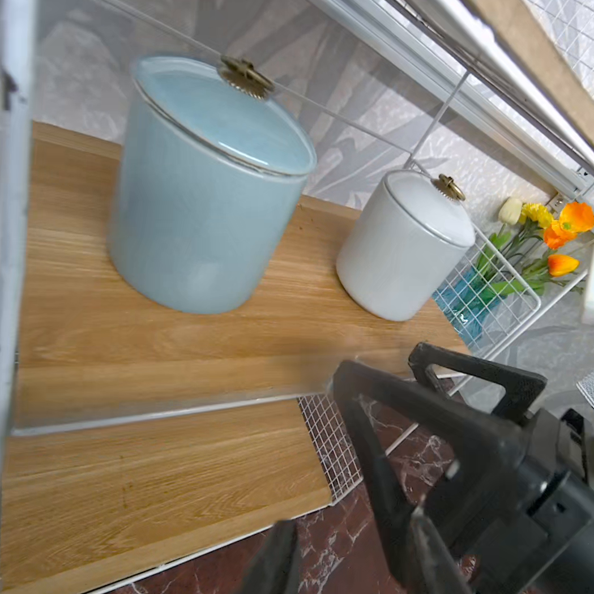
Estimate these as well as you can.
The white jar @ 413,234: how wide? 7cm
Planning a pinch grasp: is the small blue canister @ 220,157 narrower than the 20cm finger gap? yes
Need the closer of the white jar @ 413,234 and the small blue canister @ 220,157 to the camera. the small blue canister
